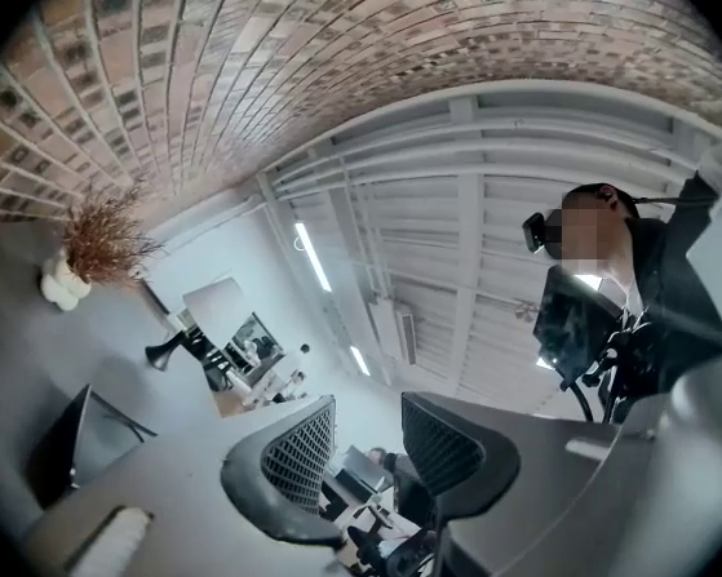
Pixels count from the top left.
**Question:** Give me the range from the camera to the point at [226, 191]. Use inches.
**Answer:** 107.3 inches

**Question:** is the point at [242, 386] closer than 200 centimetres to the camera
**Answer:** No

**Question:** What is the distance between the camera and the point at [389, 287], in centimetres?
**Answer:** 285.6 centimetres

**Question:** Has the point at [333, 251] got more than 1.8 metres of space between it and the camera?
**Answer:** Yes

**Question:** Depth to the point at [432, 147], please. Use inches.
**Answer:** 46.6 inches

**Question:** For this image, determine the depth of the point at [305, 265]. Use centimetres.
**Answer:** 367.4 centimetres

